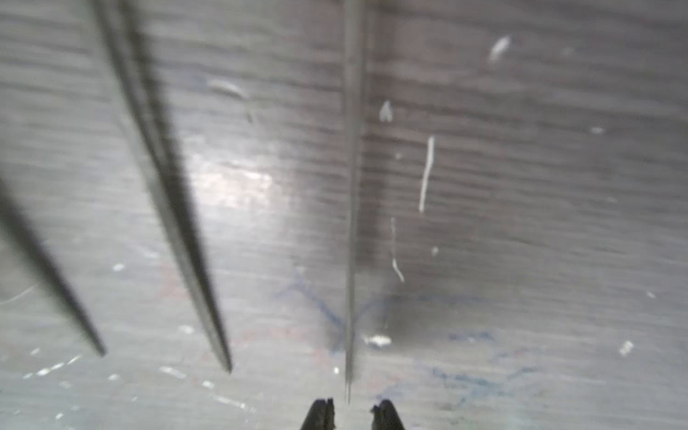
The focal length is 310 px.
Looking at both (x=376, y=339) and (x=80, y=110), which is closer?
(x=80, y=110)

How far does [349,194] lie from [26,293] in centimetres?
10.4

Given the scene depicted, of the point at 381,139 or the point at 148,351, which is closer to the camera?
the point at 381,139

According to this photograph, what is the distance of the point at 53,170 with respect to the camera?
0.239ft

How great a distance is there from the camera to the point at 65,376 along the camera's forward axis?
0.123 metres

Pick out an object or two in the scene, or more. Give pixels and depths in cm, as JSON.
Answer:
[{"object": "outer file", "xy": [352, 150], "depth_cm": 6.5}]

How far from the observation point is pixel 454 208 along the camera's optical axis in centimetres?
7.1

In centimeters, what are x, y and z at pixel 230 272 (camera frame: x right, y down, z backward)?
(-3.1, 1.5, -8.7)

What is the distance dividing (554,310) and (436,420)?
0.236ft

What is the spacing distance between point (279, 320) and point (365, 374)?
0.039 metres

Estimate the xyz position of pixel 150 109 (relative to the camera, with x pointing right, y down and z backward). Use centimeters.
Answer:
(-3.8, -1.9, -6.4)

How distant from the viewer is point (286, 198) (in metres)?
0.073

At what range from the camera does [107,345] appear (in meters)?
0.109

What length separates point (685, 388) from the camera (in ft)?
0.335

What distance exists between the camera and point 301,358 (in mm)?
107

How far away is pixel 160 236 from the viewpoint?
81 millimetres

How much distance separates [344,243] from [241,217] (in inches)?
1.01
